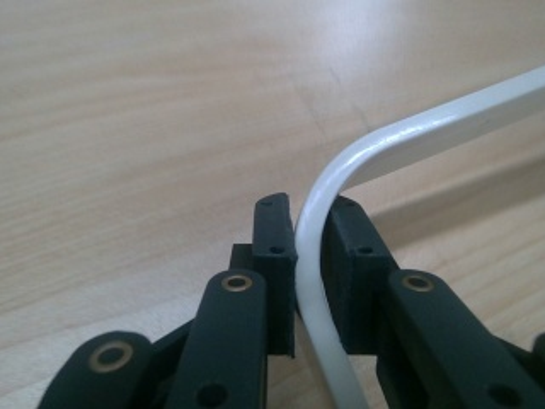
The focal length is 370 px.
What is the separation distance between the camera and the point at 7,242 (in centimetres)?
13.1

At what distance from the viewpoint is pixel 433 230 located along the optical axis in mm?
142

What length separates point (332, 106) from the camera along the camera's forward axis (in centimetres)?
17.3

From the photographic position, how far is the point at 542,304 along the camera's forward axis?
130mm

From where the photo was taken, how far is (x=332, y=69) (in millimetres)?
185

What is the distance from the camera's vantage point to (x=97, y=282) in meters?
0.127

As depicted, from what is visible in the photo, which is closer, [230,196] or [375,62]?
[230,196]

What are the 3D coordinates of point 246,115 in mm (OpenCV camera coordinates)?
(-12, -41, 168)

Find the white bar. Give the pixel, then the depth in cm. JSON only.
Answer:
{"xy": [450, 116], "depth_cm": 9.5}

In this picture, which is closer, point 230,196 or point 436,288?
point 436,288

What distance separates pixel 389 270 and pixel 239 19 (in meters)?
0.175

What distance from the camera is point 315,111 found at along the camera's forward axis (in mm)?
171

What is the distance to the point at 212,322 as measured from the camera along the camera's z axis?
0.060 metres

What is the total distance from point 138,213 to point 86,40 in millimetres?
108

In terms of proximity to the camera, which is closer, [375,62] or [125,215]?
[125,215]

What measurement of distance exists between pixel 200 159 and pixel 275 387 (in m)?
0.091

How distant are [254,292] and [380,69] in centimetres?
15.7

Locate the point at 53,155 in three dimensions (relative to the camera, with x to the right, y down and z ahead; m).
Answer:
(-0.091, -0.020, 0.151)
